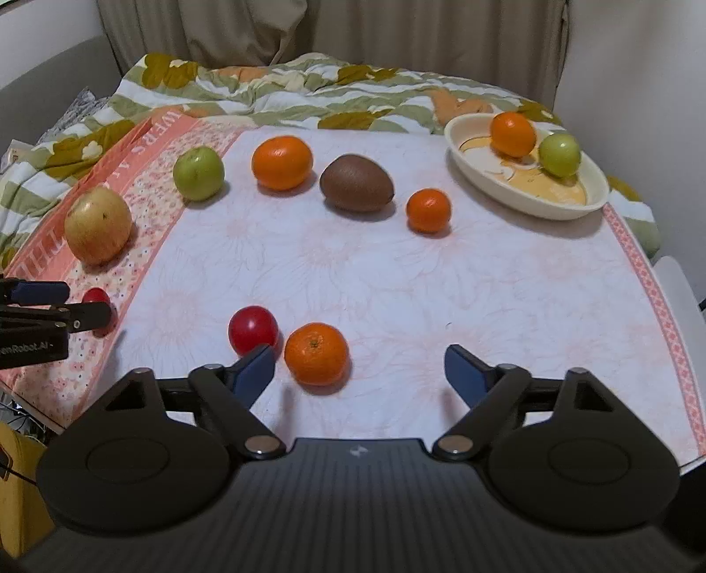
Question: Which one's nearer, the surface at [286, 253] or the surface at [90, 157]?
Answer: surface at [286, 253]

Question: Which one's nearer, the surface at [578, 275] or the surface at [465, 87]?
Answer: surface at [578, 275]

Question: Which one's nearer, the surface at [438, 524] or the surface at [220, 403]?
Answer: surface at [438, 524]

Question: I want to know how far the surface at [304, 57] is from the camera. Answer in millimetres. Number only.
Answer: 1150

